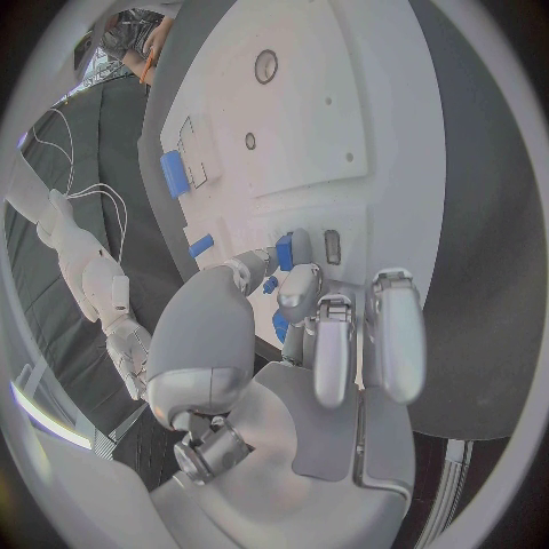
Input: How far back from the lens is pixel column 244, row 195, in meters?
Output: 0.158 m or so.
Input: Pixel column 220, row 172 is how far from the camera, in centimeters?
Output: 16.1 cm, roughly.
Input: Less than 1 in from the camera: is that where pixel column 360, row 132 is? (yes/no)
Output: No.
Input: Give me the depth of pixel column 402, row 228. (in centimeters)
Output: Approximately 8.2 cm.
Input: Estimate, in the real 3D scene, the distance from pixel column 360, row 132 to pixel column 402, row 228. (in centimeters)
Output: I'd say 5.6 cm.
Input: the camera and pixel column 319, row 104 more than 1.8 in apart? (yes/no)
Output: Yes.
